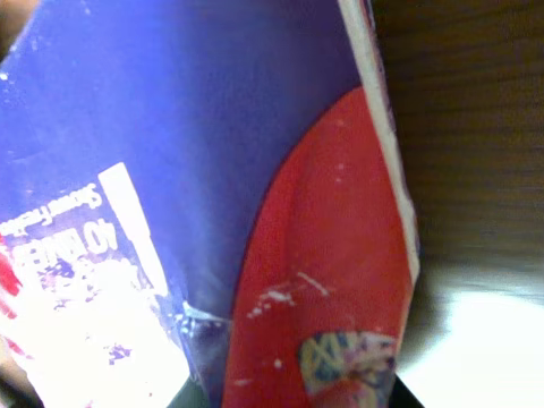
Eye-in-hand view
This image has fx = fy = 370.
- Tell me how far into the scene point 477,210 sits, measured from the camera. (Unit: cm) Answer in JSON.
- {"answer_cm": 7.7}
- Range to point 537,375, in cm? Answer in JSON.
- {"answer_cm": 8.5}
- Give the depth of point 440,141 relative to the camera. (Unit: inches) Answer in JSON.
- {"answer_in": 3.0}
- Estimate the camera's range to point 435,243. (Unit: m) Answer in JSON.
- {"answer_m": 0.085}
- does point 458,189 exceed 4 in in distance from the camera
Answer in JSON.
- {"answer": false}
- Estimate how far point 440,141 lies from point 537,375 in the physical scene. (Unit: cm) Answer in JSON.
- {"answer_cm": 6.1}
